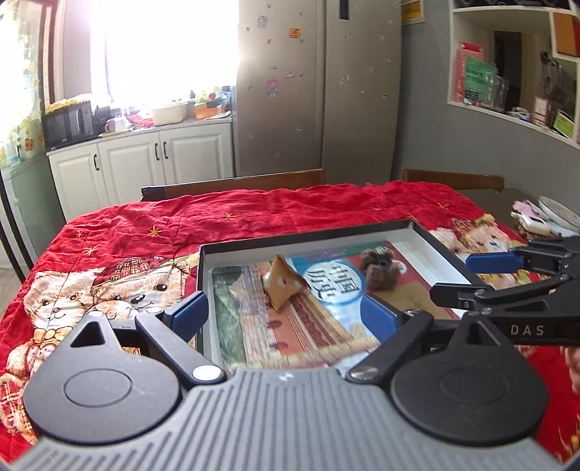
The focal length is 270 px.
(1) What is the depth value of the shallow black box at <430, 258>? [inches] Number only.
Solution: 13.8
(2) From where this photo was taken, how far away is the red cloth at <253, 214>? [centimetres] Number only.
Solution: 47.5
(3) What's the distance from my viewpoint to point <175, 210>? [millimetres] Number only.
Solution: 489
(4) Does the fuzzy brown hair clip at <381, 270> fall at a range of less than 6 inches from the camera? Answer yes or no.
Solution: no
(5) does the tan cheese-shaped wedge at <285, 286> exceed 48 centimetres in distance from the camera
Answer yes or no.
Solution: no
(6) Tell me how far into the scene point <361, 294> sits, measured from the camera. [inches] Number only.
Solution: 12.0
